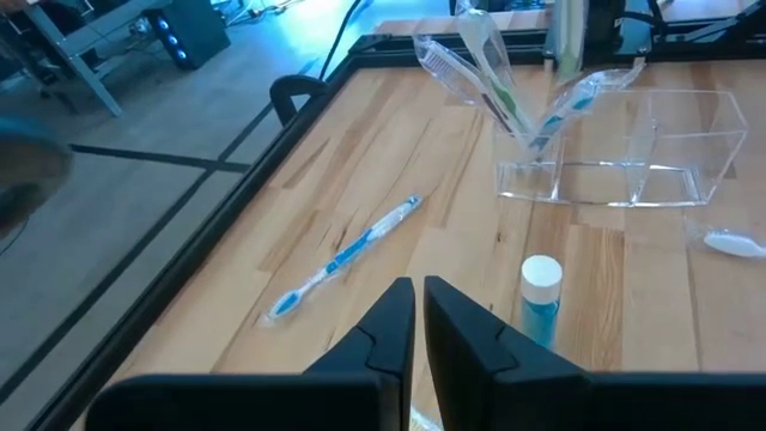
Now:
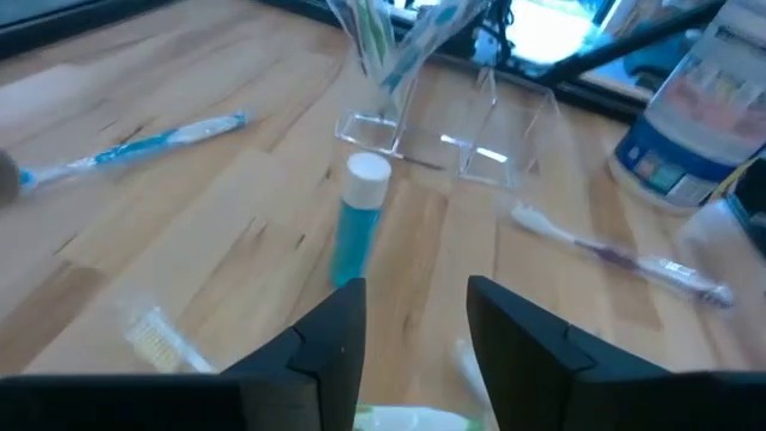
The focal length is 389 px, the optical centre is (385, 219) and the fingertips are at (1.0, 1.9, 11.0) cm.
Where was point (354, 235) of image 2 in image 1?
[540, 330]
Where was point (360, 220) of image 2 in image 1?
[543, 318]
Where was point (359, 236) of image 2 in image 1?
[544, 331]
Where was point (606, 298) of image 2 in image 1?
out of view
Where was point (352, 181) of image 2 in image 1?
[529, 287]
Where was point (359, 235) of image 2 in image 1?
[544, 330]
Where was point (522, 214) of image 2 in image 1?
[719, 242]
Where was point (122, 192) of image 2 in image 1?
[349, 291]
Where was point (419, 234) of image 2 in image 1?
[599, 281]
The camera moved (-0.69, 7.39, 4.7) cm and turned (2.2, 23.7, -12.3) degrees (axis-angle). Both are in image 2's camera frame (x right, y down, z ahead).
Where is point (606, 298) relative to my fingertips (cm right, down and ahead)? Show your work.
Match in image 1: out of view, so can't triangulate
Depth: about 29.4 cm
Right of the camera: about 16.9 cm
Down from the camera: about 6.1 cm
From the fingertips = (right, down, depth) - fingertips = (16.9, 6.1, 29.4) - (1.0, 1.9, 11.0) = (15.9, 4.2, 18.4) cm
Is that point where the fingertips would close? no
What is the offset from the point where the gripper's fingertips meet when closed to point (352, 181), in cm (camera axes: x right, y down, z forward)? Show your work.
Match in image 1: (529, 287)
Lens distortion: small
Corrected for the turn = (529, 287) rotated by (-2.2, -23.7, 12.3) degrees = (345, 309)
Disparity in y = 309 - 181 = 128 px
Pixels from centre = 309 - 219 = 90 px
Depth = (focal length * move down - pixels from centre * move ahead) / disparity = (389 * 7.39 - 90 * 4.7) / 128 = (2874.71 - 423) / 128 = 2451.71 / 128 = 19.2 cm
Right of the camera = (x - centre x) * depth / focal length = (352 - 385) * 19.2 / 389 = -1.6 cm
Down from the camera = (y - centre y) * depth / focal length = (181 - 219) * 19.2 / 389 = -1.9 cm
From the fingertips = (right, down, depth) - fingertips = (-1.6, -1.9, 19.2) - (1.0, 1.9, 11.0) = (-2.6, -3.8, 8.2) cm
Is that point where the fingertips would close? no
